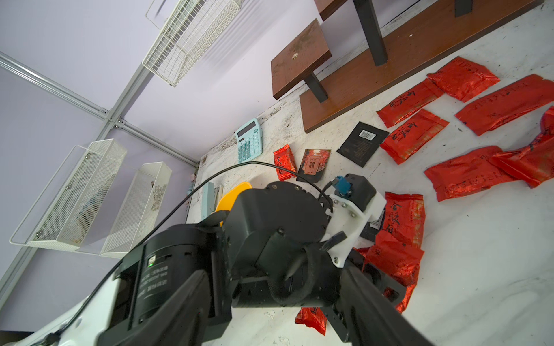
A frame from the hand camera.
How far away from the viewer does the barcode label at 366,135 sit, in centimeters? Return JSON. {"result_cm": 44.1}
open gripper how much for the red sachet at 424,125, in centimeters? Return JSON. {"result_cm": 5.2}
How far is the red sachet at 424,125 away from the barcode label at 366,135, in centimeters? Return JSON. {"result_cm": 10.6}
